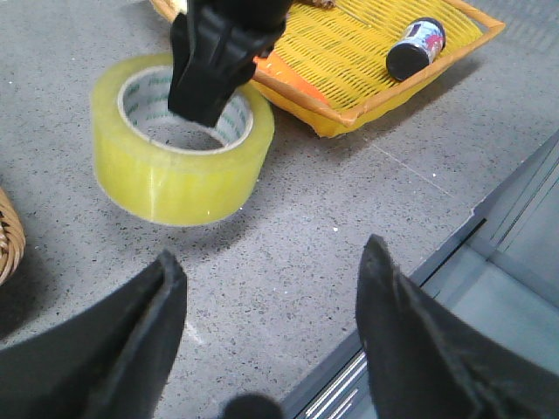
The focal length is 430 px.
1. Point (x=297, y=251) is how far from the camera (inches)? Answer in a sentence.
The camera is separated from point (x=297, y=251) by 13.1 inches.
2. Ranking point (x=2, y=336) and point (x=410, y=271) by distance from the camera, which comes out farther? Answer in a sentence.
Between point (x=2, y=336) and point (x=410, y=271), the greater distance from the camera belongs to point (x=410, y=271).
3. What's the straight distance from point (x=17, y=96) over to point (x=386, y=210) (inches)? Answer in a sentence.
From point (x=17, y=96) to point (x=386, y=210) it is 15.4 inches.
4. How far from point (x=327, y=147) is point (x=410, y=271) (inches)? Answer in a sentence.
Point (x=327, y=147) lies at a distance from point (x=410, y=271) of about 5.8 inches.
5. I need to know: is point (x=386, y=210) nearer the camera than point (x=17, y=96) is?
Yep.
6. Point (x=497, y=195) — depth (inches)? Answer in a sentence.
The distance from the camera to point (x=497, y=195) is 16.3 inches.
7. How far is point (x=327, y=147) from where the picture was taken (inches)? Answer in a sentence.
Point (x=327, y=147) appears at a camera distance of 16.4 inches.
